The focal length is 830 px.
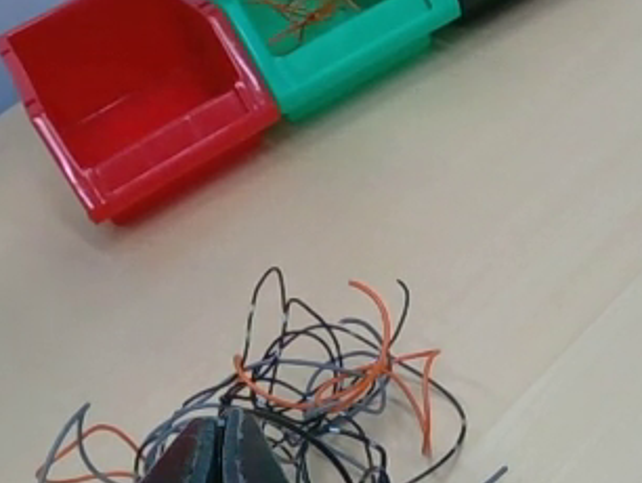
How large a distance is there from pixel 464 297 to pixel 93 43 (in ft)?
1.118

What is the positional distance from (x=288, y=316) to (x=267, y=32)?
0.271 metres

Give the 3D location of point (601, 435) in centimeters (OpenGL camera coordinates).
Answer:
(9.7, -6.8, -29.2)

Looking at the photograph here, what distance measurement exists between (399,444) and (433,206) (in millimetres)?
138

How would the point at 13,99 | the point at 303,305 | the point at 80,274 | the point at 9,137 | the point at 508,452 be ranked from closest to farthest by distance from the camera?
the point at 508,452 → the point at 303,305 → the point at 80,274 → the point at 9,137 → the point at 13,99

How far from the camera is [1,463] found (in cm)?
36.5

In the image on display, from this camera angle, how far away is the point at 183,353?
0.385 meters

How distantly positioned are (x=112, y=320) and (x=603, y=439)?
9.58 inches

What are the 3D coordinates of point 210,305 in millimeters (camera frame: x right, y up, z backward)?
(-54, -32, -404)

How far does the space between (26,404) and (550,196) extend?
0.267 metres

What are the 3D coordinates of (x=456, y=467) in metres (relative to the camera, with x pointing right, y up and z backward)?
(0.049, -0.081, -0.297)

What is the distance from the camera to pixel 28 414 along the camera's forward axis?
384 millimetres

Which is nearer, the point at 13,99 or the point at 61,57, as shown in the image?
the point at 61,57

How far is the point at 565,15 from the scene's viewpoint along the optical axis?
1.661 ft

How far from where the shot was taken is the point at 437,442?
308 millimetres

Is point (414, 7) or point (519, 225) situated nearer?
point (519, 225)

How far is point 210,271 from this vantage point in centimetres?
42.4

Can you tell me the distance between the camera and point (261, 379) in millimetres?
352

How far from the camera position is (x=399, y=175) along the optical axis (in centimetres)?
43.9

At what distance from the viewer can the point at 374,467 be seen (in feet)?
1.006

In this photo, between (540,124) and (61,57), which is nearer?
(540,124)

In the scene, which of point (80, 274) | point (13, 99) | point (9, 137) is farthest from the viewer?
point (13, 99)
